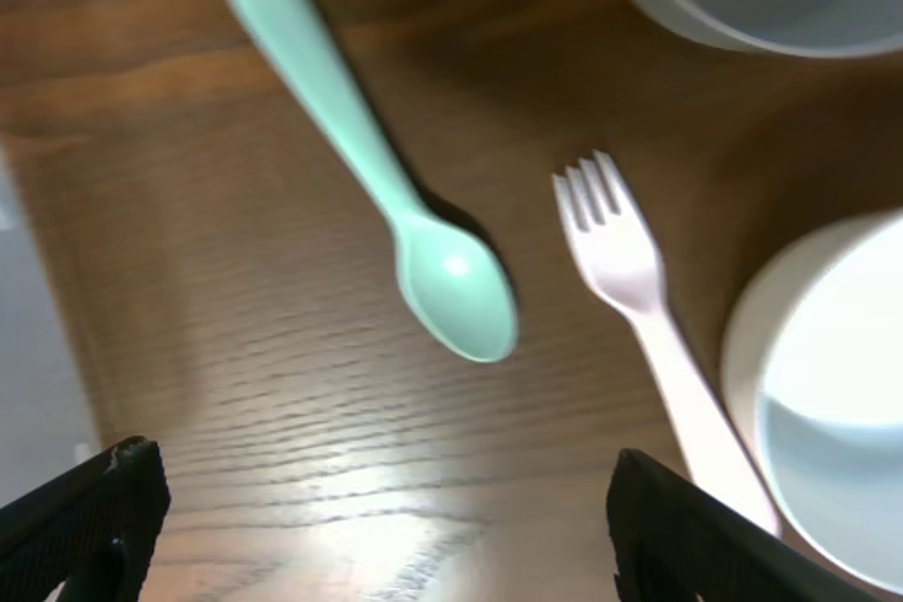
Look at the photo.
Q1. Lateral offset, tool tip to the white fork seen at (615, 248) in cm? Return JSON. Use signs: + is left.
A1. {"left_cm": -8.1}

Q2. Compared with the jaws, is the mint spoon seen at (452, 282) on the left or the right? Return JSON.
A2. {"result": "right"}

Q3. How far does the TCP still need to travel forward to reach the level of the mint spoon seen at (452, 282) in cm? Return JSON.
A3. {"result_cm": 11.1}

